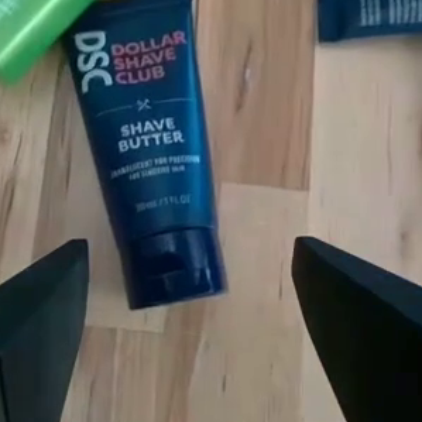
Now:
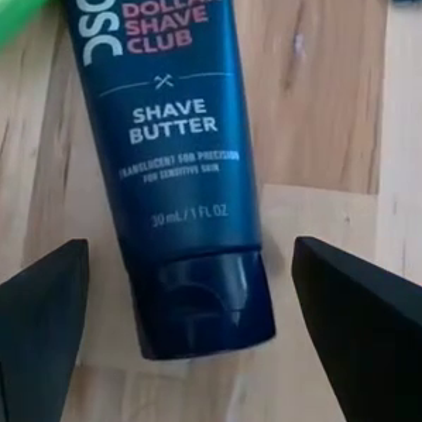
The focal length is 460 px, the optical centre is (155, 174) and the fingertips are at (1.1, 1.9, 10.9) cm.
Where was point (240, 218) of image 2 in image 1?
[201, 204]
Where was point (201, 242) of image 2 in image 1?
[172, 222]
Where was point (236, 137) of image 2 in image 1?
[198, 145]
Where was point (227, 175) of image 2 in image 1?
[191, 173]
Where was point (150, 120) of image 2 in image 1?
[133, 134]
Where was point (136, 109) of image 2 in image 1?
[123, 126]
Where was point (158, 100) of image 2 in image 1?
[140, 119]
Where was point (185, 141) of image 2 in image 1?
[160, 149]
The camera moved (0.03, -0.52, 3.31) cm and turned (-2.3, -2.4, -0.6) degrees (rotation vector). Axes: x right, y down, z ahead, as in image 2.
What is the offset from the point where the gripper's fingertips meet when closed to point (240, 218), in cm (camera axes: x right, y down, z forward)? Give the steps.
In image 1: (201, 204)
Lens distortion: small
Without the rotation = (201, 204) rotated by (2.3, 2.4, 0.6) degrees = (220, 186)
Shift in y = 186 − 218 = -32 px
Pixels from centre = 186 − 174 = 12 px
Depth = (focal length × move down − pixels from centre × move ahead) / shift = (460 × (-0.52) − 12 × 3.31) / (-32) = (-239.2 − 39.72) / (-32) = -278.92 / (-32) = 8.7 cm
Right of the camera = (x − centre x) × depth / focal length = (240 − 155) × 8.7 / 460 = 1.6 cm
Down from the camera = (y − centre y) × depth / focal length = (218 − 174) × 8.7 / 460 = 0.8 cm
From the fingertips = (right, down, depth) − fingertips = (1.6, 0.8, 8.7) − (1.1, 1.9, 10.9) = (0.5, -1.1, -2.2) cm
Between the fingers? maybe
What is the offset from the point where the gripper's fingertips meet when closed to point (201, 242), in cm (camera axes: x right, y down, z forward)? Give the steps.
In image 1: (172, 222)
Lens distortion: small
Without the rotation = (172, 222) rotated by (2.3, 2.4, 0.6) degrees = (191, 204)
Shift in y = 204 − 242 = -38 px
Pixels from centre = 204 − 174 = 30 px
Depth = (focal length × move down − pixels from centre × move ahead) / shift = (460 × (-0.52) − 30 × 3.31) / (-38) = (-239.2 − 99.3) / (-38) = -338.5 / (-38) = 8.9 cm
Right of the camera = (x − centre x) × depth / focal length = (201 − 155) × 8.9 / 460 = 0.9 cm
Down from the camera = (y − centre y) × depth / focal length = (242 − 174) × 8.9 / 460 = 1.3 cm
From the fingertips = (right, down, depth) − fingertips = (0.9, 1.3, 8.9) − (1.1, 1.9, 10.9) = (-0.2, -0.6, -2.0) cm
Between the fingers? maybe
